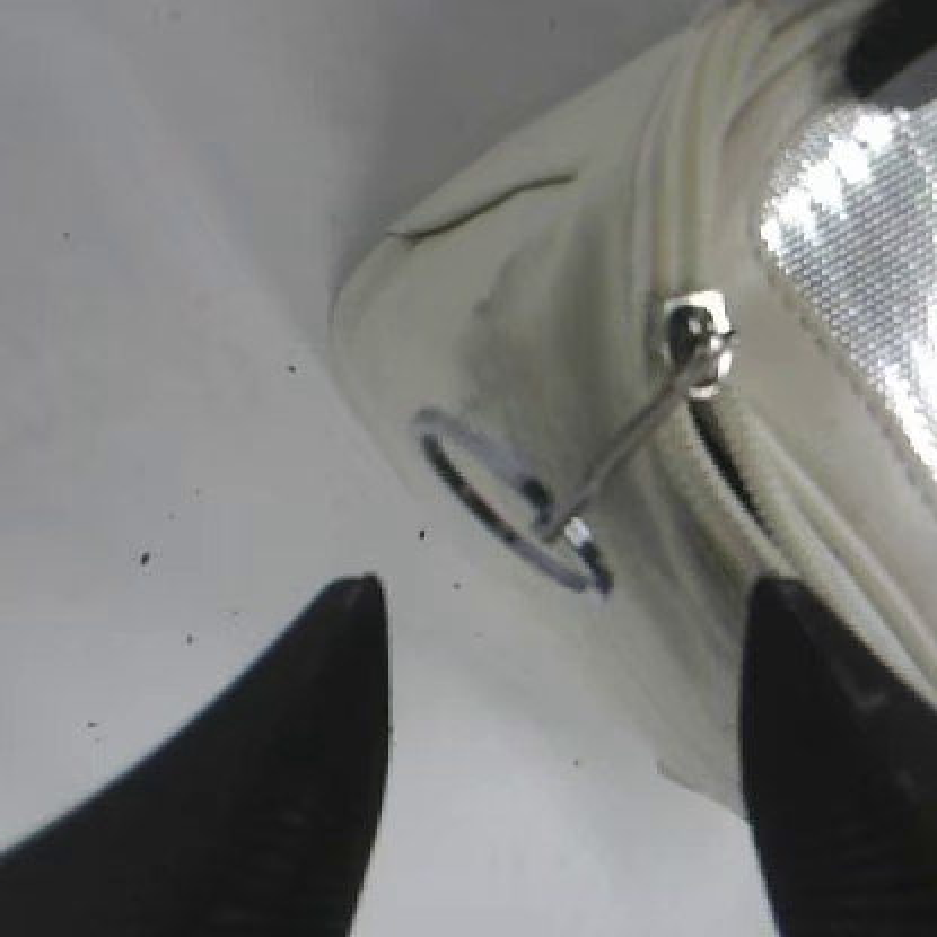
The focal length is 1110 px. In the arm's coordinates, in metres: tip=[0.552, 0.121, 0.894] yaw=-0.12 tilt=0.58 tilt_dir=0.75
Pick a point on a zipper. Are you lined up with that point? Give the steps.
Zipper: pixel (689, 339)
Going straight down, the gripper lands at: (313, 554)
Error right in the image ≈ 0.012 m
Error up in the image ≈ 0.038 m
Image right, in the arm's axes = (cos(yaw), sin(yaw)) = (cos(-0.12), sin(-0.12)) = (0.993, -0.120)
Image up, in the arm's axes = (-sin(yaw), cos(yaw)) = (0.120, 0.993)
Move = error right × image right + error up × image up = 0.012 × (0.993, -0.120) + 0.038 × (0.120, 0.993) = (0.016, 0.036) m
Goal = tip + move = (0.552, 0.121) + (0.016, 0.036) = (0.568, 0.157) m
Distance to move = √(0.016² + 0.036²) = 0.039 m
Lined up (within 0.02 m)? 0.039 ≥ 0.02, so no
